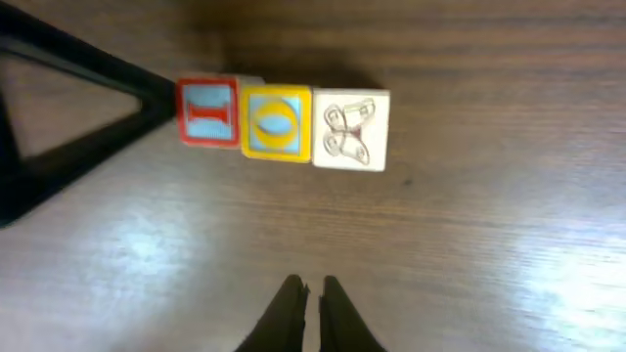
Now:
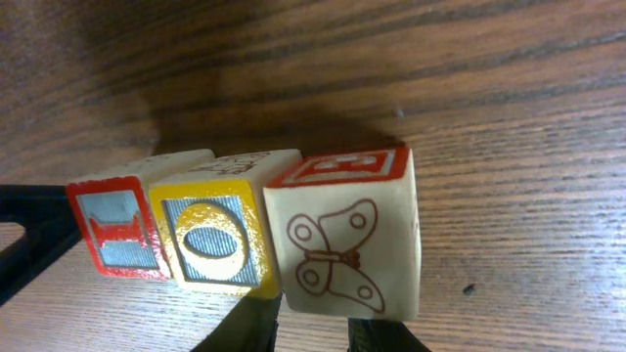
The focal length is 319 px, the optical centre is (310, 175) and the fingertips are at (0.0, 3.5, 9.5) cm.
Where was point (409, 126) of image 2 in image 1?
[389, 80]
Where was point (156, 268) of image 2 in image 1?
[229, 141]
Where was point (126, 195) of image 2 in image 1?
[223, 88]
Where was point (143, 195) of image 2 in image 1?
[236, 89]
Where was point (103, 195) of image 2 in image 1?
[204, 86]
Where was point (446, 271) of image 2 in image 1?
[396, 170]
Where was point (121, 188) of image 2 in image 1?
[221, 82]
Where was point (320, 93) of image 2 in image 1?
[341, 53]
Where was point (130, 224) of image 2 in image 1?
[220, 108]
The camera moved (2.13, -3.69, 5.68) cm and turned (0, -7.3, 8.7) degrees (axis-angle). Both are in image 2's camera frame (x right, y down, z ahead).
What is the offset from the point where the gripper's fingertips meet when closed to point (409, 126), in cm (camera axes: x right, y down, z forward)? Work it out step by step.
Match in image 1: (389, 80)
Lens distortion: small
Without the rotation = (389, 80) rotated by (0, 7.3, -8.7) degrees = (417, 62)
Parallax in y = 62 - 126 = -64 px
Pixels from centre = 62 - 175 = -113 px
Depth = (focal length * move down - pixels from centre * move ahead) / parallax = (319 * (-3.69) - (-113) * 5.68) / (-64) = (-1177.11 - (-641.84)) / (-64) = -535.27 / (-64) = 8.4 cm
Right of the camera = (x - centre x) * depth / focal length = (409 - 310) * 8.4 / 319 = 2.6 cm
Down from the camera = (y - centre y) * depth / focal length = (126 - 175) * 8.4 / 319 = -1.3 cm
From the fingertips = (right, down, depth) - fingertips = (2.6, -1.3, 8.4) - (0.0, 3.5, 9.5) = (2.6, -4.8, -1.1) cm
If I closed now, would that point be between the fingertips? no
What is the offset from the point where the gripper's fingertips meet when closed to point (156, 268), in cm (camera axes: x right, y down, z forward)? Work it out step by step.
Match in image 1: (229, 141)
Lens distortion: small
Without the rotation = (229, 141) rotated by (0, 7.3, -8.7) degrees = (267, 151)
Parallax in y = 151 - 268 = -117 px
Pixels from centre = 151 - 175 = -24 px
Depth = (focal length * move down - pixels from centre * move ahead) / parallax = (319 * (-3.69) - (-24) * 5.68) / (-117) = (-1177.11 - (-136.32)) / (-117) = -1040.79 / (-117) = 8.9 cm
Right of the camera = (x - centre x) * depth / focal length = (156 - 310) * 8.9 / 319 = -4.3 cm
Down from the camera = (y - centre y) * depth / focal length = (268 - 175) * 8.9 / 319 = 2.6 cm
From the fingertips = (right, down, depth) - fingertips = (-4.3, 2.6, 8.9) - (0.0, 3.5, 9.5) = (-4.3, -0.9, -0.6) cm
If I closed now, would that point be between the fingertips? maybe
